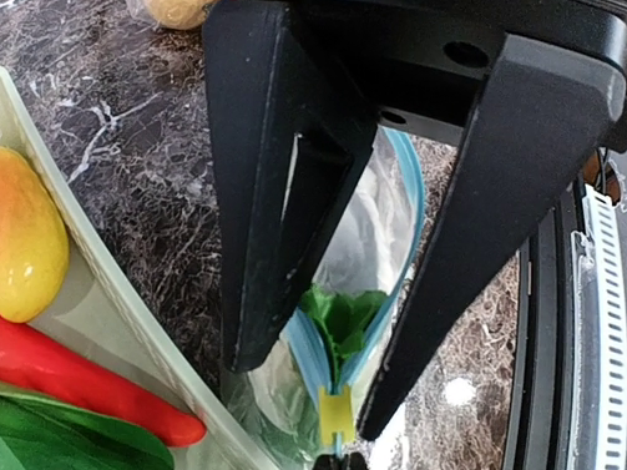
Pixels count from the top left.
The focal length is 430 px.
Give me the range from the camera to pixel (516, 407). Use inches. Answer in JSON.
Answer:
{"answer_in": 9.8}
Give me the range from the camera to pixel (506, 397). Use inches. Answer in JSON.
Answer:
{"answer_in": 9.9}
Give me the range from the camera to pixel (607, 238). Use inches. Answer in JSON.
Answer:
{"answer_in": 13.5}
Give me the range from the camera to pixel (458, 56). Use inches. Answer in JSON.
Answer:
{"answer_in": 2.7}
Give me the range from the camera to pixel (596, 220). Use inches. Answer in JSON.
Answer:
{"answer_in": 13.8}
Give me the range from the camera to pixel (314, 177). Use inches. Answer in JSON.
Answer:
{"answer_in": 4.1}
